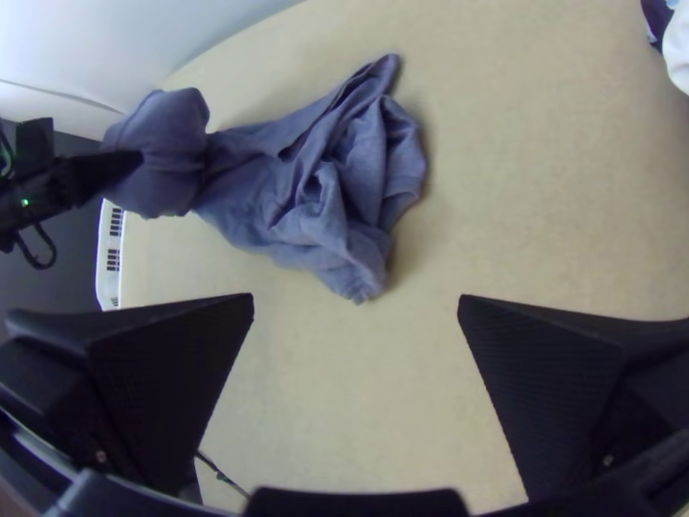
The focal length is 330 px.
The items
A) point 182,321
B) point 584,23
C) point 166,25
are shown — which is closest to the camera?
point 182,321

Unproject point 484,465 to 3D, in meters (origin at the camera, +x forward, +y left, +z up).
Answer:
(0.230, -0.119, -0.189)

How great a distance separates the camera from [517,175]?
222mm

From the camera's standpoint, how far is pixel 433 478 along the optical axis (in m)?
0.26

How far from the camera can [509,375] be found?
7.5 centimetres

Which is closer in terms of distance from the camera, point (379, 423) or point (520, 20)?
point (520, 20)

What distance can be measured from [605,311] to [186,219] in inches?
22.05

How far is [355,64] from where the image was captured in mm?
309

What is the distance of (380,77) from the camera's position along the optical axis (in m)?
0.28

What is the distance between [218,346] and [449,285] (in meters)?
0.21

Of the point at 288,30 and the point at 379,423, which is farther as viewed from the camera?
the point at 288,30

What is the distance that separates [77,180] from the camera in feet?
0.68

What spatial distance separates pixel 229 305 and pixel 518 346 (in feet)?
0.26

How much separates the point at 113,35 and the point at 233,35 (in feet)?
0.98

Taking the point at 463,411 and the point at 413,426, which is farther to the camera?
the point at 413,426

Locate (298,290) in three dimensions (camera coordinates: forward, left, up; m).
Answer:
(0.349, 0.049, -0.035)

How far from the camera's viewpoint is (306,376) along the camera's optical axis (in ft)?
1.12

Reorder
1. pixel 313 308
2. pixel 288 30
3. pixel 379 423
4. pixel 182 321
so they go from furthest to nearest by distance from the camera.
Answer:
pixel 288 30, pixel 313 308, pixel 379 423, pixel 182 321

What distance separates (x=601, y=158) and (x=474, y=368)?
193 millimetres

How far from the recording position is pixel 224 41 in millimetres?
476

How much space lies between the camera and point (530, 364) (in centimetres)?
6.6

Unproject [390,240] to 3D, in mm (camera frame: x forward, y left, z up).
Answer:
(283, -40, 15)
